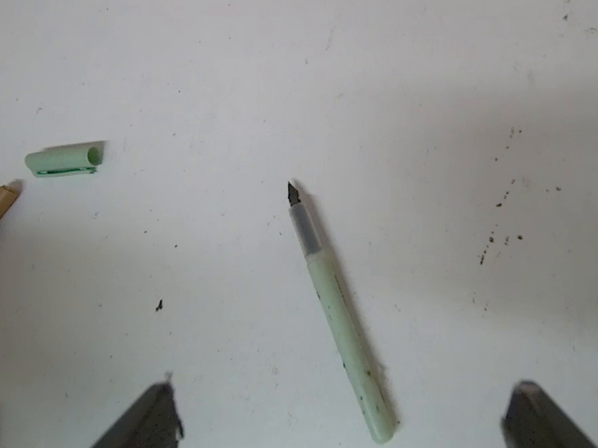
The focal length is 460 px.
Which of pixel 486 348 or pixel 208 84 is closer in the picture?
pixel 486 348

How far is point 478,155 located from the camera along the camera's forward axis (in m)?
0.218

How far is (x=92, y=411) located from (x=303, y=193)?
164mm

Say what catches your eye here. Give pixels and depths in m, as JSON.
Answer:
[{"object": "pale green pen", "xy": [338, 310], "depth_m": 0.225}, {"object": "green cap", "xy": [64, 159], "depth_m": 0.318}]

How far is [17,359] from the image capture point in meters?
0.312

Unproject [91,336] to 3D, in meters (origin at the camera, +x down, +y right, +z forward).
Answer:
(0.058, -0.120, 0.293)

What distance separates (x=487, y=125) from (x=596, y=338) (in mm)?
100

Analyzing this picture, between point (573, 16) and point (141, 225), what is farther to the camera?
point (141, 225)

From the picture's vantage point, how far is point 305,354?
0.778 feet

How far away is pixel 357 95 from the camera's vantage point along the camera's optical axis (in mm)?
250

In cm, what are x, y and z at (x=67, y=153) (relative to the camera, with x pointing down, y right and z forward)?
(-4.7, -15.3, 31.7)

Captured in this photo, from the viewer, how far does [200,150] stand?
0.287m

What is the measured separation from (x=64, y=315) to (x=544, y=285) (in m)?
0.273

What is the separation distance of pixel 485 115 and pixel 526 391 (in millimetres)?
164

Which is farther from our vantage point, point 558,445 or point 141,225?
point 141,225

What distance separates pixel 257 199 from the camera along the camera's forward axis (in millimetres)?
264

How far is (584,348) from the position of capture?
0.189 m

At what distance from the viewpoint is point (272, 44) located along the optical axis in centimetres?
28.0
